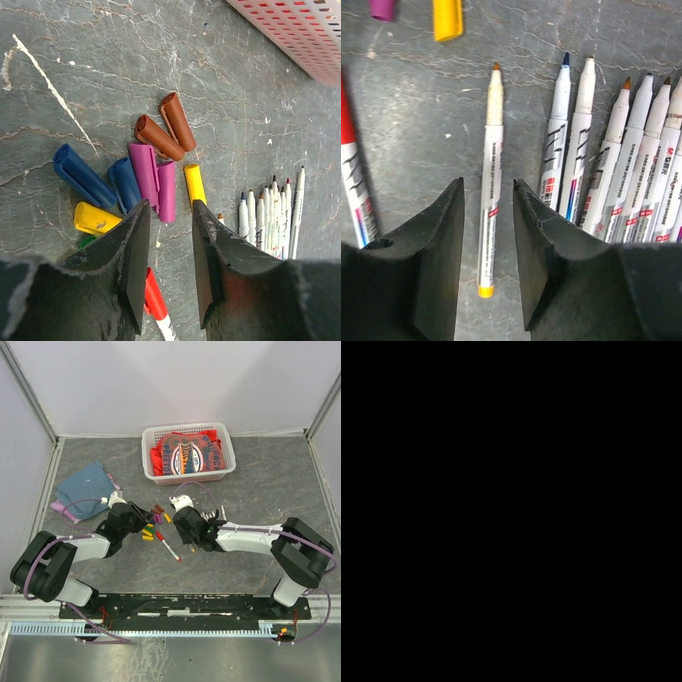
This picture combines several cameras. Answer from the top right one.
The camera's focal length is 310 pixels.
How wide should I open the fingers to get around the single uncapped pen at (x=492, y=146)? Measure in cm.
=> 1.1 centimetres
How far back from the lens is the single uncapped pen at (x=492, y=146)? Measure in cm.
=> 16.0 centimetres
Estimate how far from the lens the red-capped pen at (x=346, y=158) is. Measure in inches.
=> 6.4 inches
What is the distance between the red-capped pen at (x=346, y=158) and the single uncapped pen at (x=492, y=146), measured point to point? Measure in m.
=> 0.079 metres
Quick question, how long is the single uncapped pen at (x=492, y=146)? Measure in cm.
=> 13.2 centimetres
